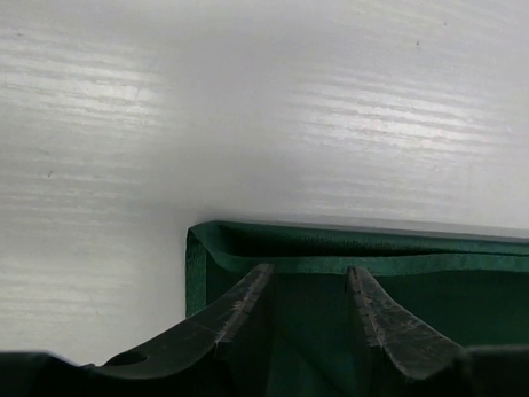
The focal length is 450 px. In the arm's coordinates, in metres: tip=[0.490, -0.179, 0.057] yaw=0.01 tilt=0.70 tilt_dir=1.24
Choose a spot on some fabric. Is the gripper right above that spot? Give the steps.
Fabric: pixel (487, 293)
Going straight down, the gripper lands at: (289, 244)
Error right in the picture: about 0.099 m
Error up in the picture: about -0.035 m
Picture right, in the arm's axes = (cos(yaw), sin(yaw)) = (cos(0.01), sin(0.01)) = (1.000, 0.010)
Picture up, in the arm's axes = (-sin(yaw), cos(yaw)) = (-0.010, 1.000)
Move = error right * picture right + error up * picture up = 0.099 * (1.000, 0.010) + (-0.035) * (-0.010, 1.000) = (0.099, -0.034) m
Goal = tip + move = (0.490, -0.179) + (0.099, -0.034) = (0.589, -0.213) m
Length of the move = sqrt(0.099^2 + (-0.034)^2) = 0.105 m
Lined up (within 0.02 m)? 0.105 >= 0.02, so no
